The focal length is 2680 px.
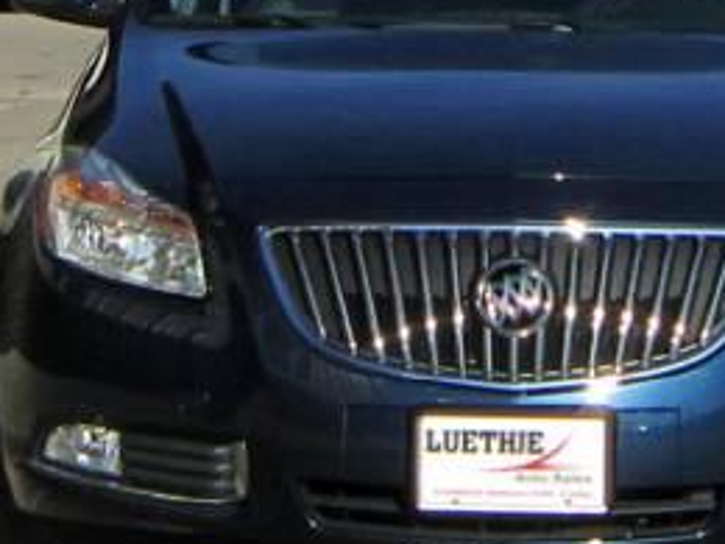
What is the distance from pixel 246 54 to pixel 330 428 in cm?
127

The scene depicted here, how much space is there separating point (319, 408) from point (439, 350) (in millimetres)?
238

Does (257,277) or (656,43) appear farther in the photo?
(656,43)

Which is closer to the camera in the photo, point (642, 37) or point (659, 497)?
point (659, 497)

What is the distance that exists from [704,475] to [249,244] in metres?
0.93

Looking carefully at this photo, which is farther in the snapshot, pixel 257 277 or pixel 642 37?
pixel 642 37

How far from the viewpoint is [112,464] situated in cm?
511

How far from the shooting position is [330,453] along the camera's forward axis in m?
4.85

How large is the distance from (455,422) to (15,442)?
98cm

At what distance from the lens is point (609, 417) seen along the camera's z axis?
4.79 m

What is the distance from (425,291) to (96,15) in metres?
2.30

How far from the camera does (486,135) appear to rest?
16.9ft

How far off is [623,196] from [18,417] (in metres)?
1.27

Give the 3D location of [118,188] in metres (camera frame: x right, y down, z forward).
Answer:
(-0.47, -0.16, 5.23)

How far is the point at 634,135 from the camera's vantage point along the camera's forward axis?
5.17 metres

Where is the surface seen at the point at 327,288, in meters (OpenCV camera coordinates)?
(-0.06, 0.03, 4.91)

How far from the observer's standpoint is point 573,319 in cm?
483

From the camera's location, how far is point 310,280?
492 centimetres

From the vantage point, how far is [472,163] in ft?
16.6

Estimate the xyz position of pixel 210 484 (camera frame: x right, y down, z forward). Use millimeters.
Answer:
(-278, 388, 4982)

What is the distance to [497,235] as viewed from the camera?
4880 millimetres
